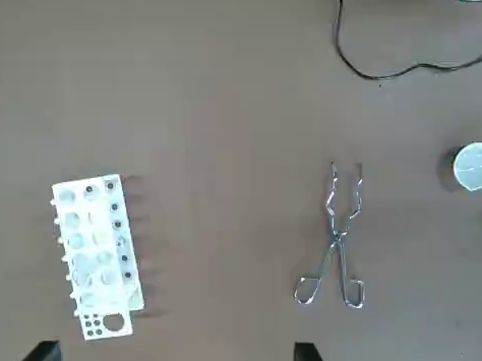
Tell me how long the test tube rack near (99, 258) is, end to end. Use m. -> 0.221
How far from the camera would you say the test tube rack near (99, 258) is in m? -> 0.539
